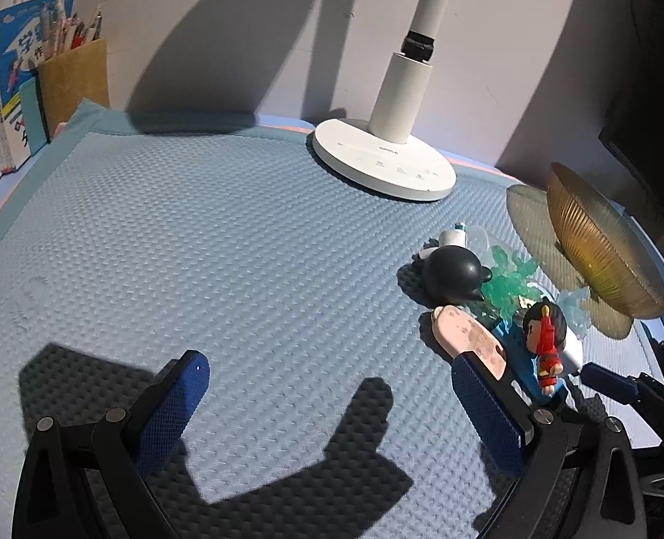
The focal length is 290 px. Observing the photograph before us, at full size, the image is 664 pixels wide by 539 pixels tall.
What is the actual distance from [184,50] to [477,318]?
0.409 m

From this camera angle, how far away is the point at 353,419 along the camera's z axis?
0.400 ft

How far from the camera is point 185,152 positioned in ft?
0.728

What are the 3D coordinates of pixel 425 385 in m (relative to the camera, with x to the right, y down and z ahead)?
(0.050, 0.061, 0.141)

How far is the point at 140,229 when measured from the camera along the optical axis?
0.160 meters

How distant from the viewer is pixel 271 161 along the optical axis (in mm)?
239

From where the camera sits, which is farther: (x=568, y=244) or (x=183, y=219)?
(x=568, y=244)

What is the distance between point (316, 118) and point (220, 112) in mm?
125

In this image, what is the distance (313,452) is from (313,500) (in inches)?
0.87

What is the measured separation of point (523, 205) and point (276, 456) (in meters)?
0.390

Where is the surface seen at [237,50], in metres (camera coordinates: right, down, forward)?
(-0.110, -0.259, 0.262)

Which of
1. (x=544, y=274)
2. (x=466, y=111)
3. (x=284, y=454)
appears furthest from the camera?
(x=466, y=111)

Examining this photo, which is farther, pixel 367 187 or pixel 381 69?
pixel 381 69

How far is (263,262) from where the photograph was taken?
169mm

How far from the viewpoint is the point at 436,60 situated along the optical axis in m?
0.285

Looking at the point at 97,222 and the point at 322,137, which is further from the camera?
the point at 322,137

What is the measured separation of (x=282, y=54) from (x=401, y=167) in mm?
202

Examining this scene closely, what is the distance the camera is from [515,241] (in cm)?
26.0

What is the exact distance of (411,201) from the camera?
0.825ft

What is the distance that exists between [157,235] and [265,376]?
0.112 m

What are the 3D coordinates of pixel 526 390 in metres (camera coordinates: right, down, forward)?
(0.126, 0.079, 0.148)

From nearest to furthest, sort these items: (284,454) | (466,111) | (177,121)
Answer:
(284,454) < (177,121) < (466,111)

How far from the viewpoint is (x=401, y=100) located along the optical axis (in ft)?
0.868
